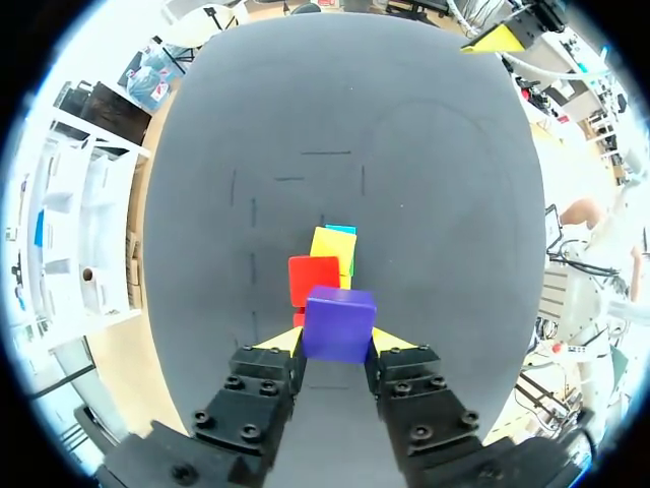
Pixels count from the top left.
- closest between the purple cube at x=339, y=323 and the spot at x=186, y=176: the purple cube at x=339, y=323
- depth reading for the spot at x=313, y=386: 10 inches
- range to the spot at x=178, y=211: 10 inches
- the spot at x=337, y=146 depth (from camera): 9 inches
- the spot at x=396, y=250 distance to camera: 9 inches
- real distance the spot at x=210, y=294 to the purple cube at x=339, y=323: 9 inches
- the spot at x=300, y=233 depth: 10 inches
